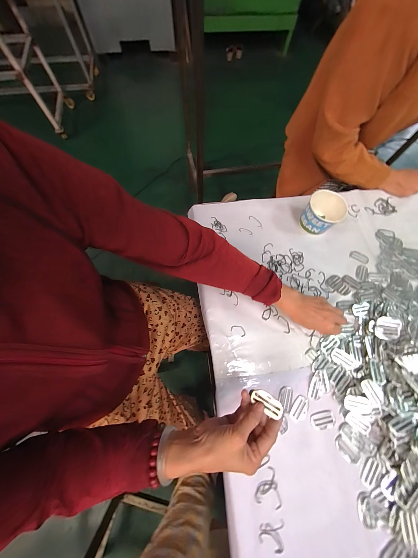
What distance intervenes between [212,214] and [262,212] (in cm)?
14.2

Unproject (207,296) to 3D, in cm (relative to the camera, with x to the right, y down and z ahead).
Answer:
(-0.3, 4.4, 47.1)

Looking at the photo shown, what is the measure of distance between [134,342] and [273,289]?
0.988ft

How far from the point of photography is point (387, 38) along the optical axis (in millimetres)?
355

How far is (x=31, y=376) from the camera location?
7.93 inches

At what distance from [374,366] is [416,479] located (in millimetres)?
180

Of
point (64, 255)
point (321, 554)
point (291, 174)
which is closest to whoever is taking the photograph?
point (64, 255)

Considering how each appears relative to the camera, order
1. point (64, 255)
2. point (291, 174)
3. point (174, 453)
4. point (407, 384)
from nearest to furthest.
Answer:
1. point (64, 255)
2. point (174, 453)
3. point (407, 384)
4. point (291, 174)

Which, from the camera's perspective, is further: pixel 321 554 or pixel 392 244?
pixel 392 244

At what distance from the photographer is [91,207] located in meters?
0.181

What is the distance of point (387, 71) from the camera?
15.05 inches

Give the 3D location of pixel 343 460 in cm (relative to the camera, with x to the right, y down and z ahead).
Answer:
(25.4, 34.3, 36.6)

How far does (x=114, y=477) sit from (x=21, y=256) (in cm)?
28.7

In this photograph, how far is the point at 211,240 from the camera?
0.317m

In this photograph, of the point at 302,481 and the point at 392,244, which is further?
the point at 392,244

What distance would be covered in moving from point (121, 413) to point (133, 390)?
45 mm

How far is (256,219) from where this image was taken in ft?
1.772

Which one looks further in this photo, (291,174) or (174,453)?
(291,174)

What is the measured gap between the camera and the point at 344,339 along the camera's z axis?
17.30 inches

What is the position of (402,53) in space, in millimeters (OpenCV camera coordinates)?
(355, -414, 356)

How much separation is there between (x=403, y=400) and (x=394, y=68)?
0.642m

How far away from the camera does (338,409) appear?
0.392 m

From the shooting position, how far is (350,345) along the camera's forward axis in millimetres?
434
